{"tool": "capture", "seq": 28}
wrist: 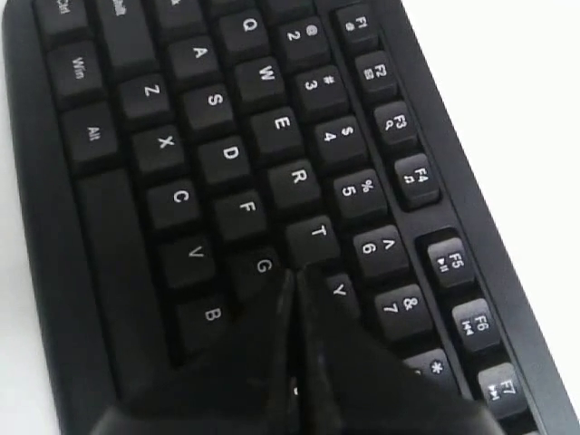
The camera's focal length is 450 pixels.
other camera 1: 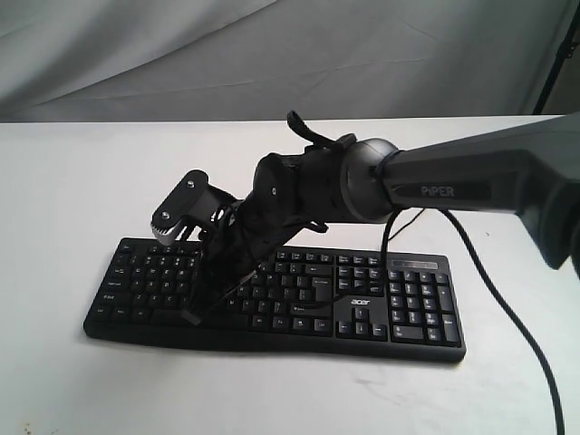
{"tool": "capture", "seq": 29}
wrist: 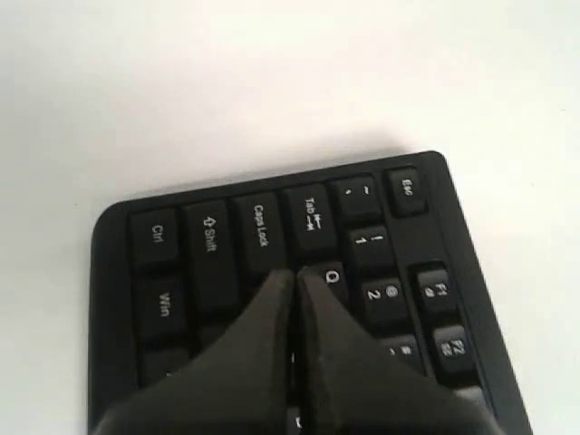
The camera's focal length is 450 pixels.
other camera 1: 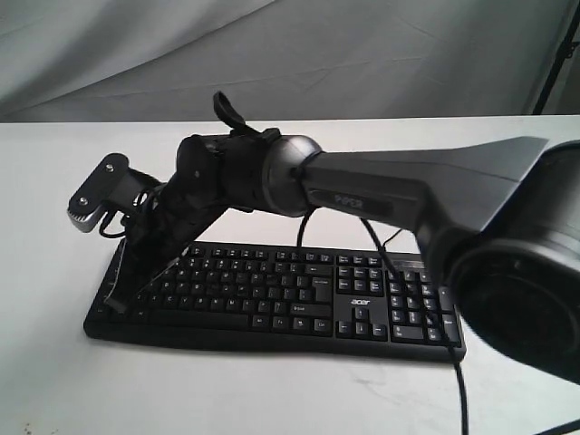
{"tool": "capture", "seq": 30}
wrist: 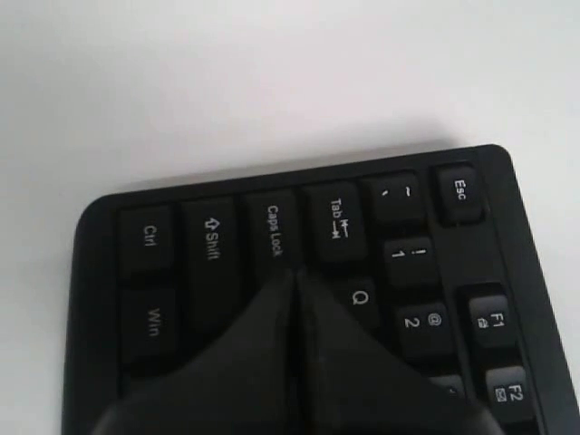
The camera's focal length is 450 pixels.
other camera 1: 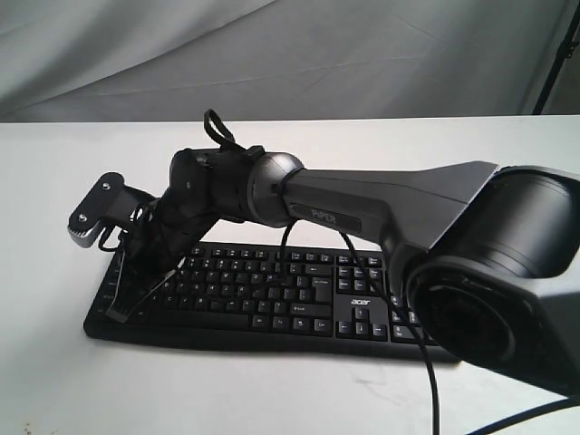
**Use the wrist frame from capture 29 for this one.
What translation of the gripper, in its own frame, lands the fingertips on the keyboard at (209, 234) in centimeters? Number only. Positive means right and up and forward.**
-3.1, 0.3, 5.1

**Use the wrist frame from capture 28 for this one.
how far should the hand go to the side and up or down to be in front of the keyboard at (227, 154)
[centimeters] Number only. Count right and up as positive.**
-2.2, 3.6

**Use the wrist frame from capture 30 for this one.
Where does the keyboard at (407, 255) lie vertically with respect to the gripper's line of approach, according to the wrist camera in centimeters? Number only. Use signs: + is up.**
1.1

